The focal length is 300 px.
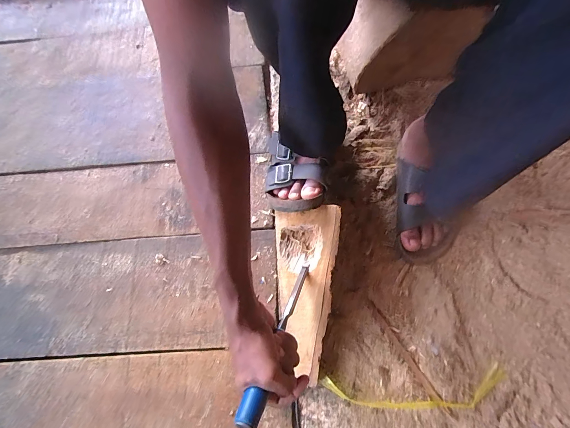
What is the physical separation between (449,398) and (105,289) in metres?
0.572

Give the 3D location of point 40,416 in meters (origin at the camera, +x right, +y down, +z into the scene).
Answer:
(-0.374, 0.310, 0.454)

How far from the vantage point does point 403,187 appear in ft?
1.664

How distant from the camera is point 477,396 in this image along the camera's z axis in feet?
1.422

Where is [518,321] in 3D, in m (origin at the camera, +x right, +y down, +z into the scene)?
(0.377, 0.174, 0.471)

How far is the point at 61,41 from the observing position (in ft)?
2.382

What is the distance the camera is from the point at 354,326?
466mm

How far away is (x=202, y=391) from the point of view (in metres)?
0.446

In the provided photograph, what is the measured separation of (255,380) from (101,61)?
29.72 inches

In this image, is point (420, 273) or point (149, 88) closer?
point (420, 273)

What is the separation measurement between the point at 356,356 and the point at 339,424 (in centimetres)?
9.3

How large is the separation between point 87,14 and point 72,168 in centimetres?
45.0

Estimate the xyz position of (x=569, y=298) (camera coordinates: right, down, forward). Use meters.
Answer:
(0.463, 0.138, 0.475)

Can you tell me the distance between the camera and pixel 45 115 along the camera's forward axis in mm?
631

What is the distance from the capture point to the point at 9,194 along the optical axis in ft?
1.879

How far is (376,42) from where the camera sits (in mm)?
485

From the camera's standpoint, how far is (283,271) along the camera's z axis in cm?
46.8

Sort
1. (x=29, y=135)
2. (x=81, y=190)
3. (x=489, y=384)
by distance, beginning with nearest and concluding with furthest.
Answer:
1. (x=489, y=384)
2. (x=81, y=190)
3. (x=29, y=135)

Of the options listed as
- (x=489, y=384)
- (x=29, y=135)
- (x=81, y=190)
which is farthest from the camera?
(x=29, y=135)

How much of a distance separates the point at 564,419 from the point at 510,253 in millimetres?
247

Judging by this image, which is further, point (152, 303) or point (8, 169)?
point (8, 169)

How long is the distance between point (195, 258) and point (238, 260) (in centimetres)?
23.2

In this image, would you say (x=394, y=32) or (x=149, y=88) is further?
(x=149, y=88)
